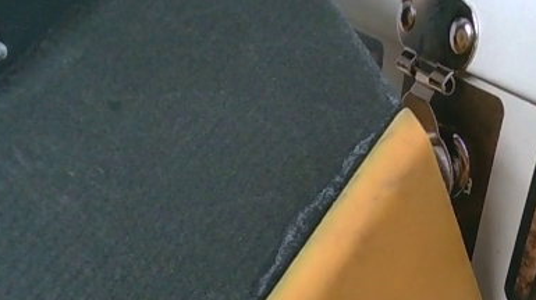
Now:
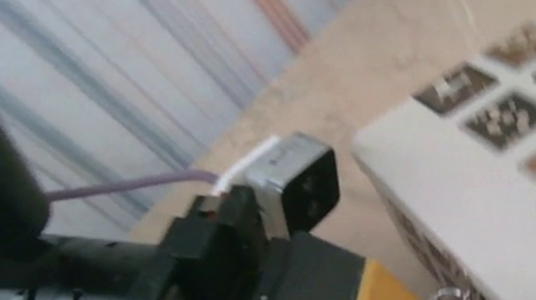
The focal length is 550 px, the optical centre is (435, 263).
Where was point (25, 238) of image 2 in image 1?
out of view
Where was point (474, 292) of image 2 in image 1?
moved
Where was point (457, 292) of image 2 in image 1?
moved
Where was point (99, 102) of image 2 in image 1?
out of view
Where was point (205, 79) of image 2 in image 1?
out of view
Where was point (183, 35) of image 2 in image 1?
out of view
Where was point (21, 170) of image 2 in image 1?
out of view
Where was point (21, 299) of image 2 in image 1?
out of view
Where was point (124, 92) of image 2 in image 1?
out of view
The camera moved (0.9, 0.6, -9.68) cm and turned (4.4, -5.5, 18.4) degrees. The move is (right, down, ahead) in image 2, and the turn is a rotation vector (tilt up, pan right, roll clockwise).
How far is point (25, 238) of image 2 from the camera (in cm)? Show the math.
Same point in image 1: out of view, so can't triangulate
Depth ≈ 20.1 cm
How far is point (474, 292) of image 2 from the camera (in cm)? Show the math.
Same point in image 1: it moved, so can't triangulate
Depth ≈ 24.1 cm
